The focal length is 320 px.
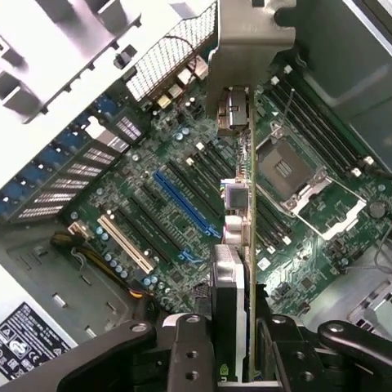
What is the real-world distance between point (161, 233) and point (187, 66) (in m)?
0.192

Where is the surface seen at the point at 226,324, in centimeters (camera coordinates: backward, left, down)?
(-11.9, -1.1, 4.8)

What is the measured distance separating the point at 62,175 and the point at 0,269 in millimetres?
92

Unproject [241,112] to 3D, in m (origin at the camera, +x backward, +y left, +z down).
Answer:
(-0.129, -0.018, -0.034)

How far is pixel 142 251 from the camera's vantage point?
38.6 cm

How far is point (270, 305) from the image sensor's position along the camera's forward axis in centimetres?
38.5

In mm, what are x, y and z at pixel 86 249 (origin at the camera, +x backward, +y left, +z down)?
(-363, 122, 60)

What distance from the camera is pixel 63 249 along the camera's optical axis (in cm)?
34.6

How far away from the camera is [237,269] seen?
12.7 centimetres

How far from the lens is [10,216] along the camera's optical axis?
0.922 ft

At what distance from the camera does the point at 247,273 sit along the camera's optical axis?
5.05 inches

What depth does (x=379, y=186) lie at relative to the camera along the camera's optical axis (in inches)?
15.02

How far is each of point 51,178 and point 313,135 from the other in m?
0.290

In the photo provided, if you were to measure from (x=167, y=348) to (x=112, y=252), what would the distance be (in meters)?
0.302

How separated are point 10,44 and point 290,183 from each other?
383 millimetres

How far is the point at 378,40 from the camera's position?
0.236m

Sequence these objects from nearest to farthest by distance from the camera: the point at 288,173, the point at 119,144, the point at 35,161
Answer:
the point at 35,161, the point at 119,144, the point at 288,173

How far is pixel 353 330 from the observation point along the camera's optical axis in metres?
0.098

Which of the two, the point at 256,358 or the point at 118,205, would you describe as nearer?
the point at 256,358

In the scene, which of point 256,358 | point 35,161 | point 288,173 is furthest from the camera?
point 288,173

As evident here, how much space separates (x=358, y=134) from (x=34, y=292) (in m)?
0.373

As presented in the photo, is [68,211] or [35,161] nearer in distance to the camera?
[35,161]

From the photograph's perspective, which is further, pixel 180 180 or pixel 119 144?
pixel 180 180
